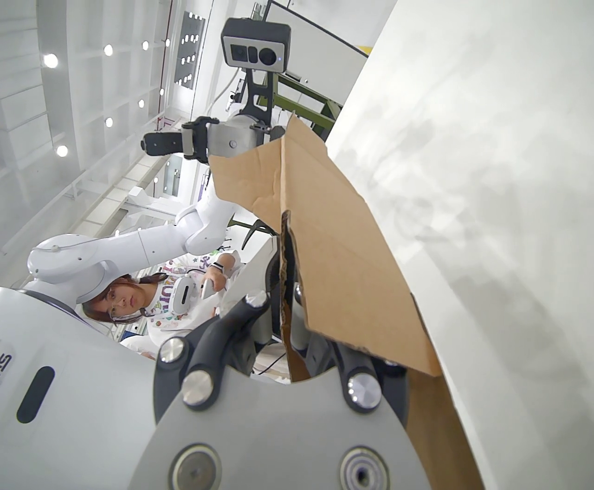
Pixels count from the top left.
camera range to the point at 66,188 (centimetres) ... 401.2
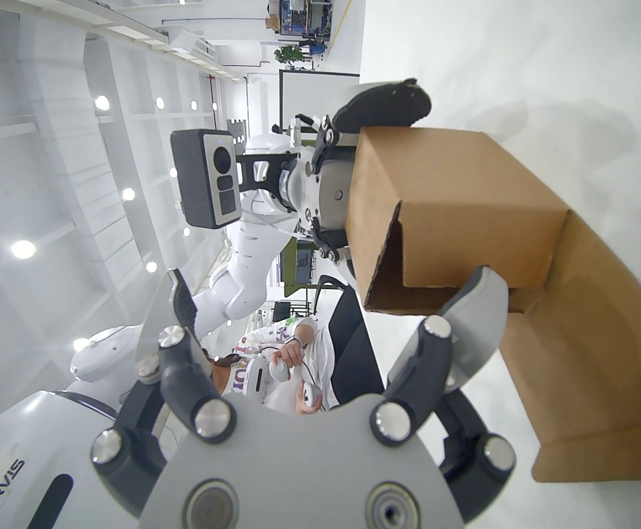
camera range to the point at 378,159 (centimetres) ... 10.9
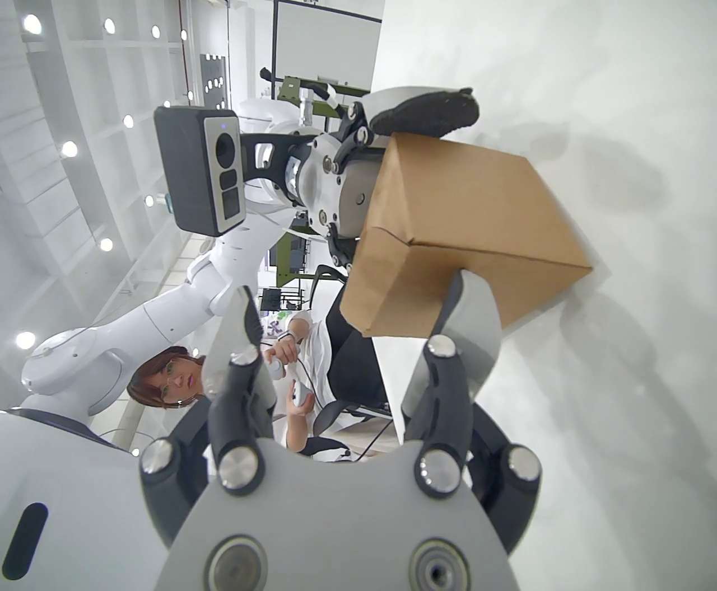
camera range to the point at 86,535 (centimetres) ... 24.2
